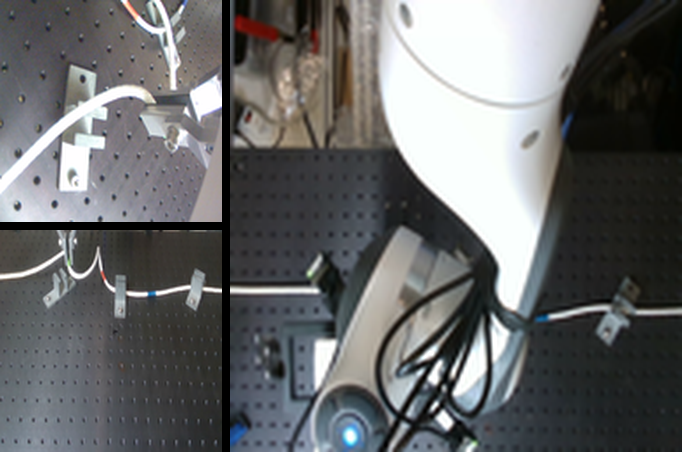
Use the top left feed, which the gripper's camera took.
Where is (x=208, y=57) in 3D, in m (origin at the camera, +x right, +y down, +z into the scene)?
(0.210, -0.086, 0.360)

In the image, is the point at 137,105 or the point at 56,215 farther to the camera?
the point at 137,105

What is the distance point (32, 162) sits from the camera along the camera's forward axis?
5.90 inches

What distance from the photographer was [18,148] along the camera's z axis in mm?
144

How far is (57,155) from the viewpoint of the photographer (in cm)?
16.8

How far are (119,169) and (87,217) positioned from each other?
0.054 metres

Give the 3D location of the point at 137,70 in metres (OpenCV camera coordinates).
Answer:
(0.033, -0.038, 0.226)

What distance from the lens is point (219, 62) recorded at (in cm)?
40.1

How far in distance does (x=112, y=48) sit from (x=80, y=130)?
0.084 meters

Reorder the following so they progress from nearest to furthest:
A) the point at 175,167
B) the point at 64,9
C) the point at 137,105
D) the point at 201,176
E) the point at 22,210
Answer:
the point at 22,210, the point at 64,9, the point at 137,105, the point at 175,167, the point at 201,176

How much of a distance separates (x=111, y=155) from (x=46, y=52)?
0.340 ft

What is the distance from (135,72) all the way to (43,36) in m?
0.114

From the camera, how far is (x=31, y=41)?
0.495ft

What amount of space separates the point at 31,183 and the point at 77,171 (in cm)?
4.4

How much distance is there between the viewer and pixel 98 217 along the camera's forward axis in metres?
0.194

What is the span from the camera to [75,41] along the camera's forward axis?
6.97 inches

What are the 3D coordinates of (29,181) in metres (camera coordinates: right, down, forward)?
(-0.071, 0.046, 0.147)

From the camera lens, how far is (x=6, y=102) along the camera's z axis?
0.138m

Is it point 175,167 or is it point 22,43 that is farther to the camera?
point 175,167

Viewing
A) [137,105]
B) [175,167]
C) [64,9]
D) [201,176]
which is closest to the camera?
[64,9]

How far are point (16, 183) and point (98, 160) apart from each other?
0.274 feet

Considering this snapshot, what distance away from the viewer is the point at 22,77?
146mm

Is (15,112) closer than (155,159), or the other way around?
(15,112)
